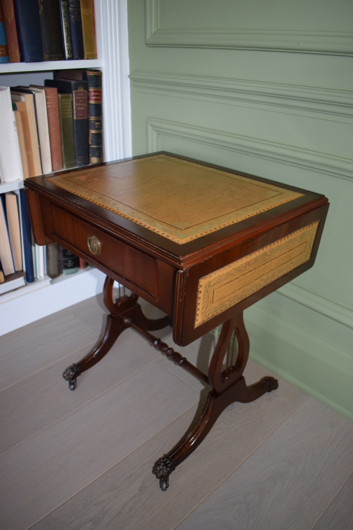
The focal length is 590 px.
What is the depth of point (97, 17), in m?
1.372
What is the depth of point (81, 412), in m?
1.268
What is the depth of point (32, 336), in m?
1.484
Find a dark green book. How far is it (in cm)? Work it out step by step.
Pixel: (66, 130)
Endpoints: (64, 94), (69, 168)
Size in the image = √((69 − 64)² + (168 − 94)²) = 74 px
Physical size ≈ 17.9 cm
Depth = focal length × physical size ÷ size in the image = 590 × 17.9 ÷ 74 = 142.7 cm
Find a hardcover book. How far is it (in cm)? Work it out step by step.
Pixel: (27, 238)
Endpoints: (23, 189), (30, 282)
Size in the image = √((30 − 23)² + (282 − 189)²) = 93 px
Physical size ≈ 22.8 cm
Depth = focal length × physical size ÷ size in the image = 590 × 22.8 ÷ 93 = 144.6 cm
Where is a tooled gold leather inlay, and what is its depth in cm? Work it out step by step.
Pixel: (173, 194)
Endpoints: (48, 179), (298, 196)
Size in the image = √((298 − 48)² + (196 − 179)²) = 251 px
Physical size ≈ 46.5 cm
Depth = focal length × physical size ÷ size in the image = 590 × 46.5 ÷ 251 = 109.3 cm
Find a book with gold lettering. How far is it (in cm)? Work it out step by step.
Pixel: (92, 108)
Endpoints: (82, 69), (101, 161)
Size in the image = √((101 − 82)² + (161 − 69)²) = 94 px
Physical size ≈ 22.8 cm
Depth = focal length × physical size ÷ size in the image = 590 × 22.8 ÷ 94 = 143.1 cm
